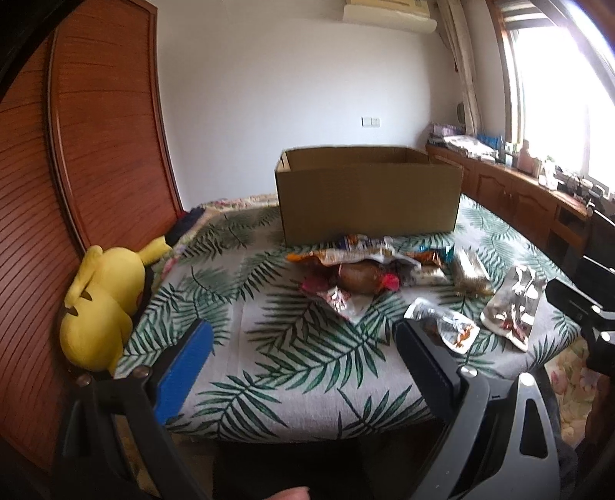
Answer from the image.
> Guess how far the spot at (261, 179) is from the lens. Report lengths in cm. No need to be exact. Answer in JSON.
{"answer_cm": 213}
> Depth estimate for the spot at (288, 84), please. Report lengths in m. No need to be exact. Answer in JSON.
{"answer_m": 1.66}
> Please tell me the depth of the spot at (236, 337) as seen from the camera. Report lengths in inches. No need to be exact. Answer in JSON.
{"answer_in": 9}
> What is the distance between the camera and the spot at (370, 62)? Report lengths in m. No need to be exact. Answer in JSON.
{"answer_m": 1.56}
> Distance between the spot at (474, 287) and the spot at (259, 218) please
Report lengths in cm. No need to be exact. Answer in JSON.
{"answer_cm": 42}
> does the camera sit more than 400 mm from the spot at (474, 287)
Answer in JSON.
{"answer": false}
